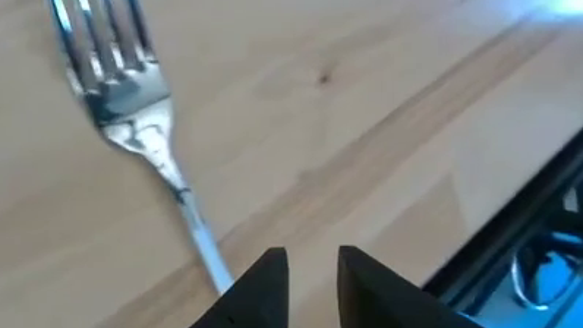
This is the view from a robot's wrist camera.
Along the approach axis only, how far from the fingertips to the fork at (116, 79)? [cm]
Approx. 4.9 centimetres.

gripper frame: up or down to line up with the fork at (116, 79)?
The gripper should go up.

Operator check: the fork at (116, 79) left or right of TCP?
Confirmed: left.

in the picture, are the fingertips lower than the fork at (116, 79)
Yes.

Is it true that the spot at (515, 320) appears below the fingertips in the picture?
Yes.

